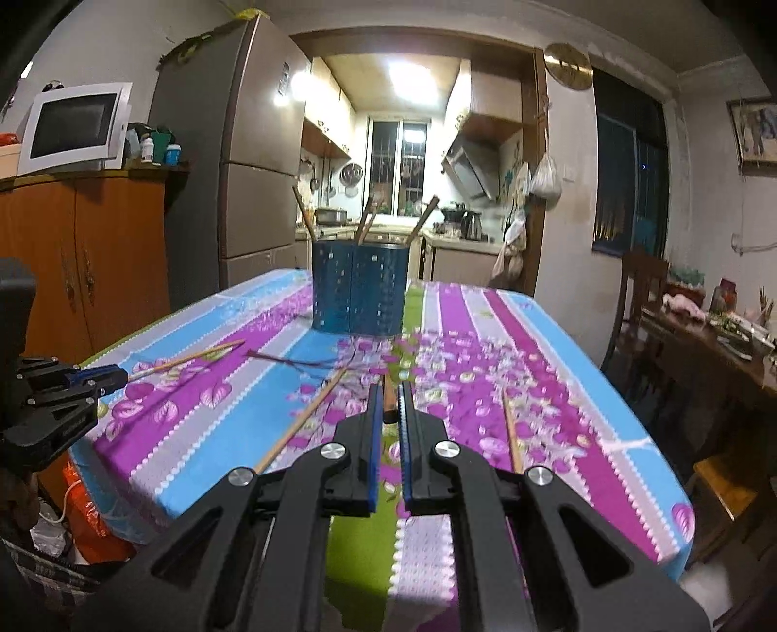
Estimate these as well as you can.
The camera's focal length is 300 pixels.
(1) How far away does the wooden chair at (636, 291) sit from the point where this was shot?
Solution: 144.2 cm
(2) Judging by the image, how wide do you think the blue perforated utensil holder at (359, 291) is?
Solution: 14.4 cm
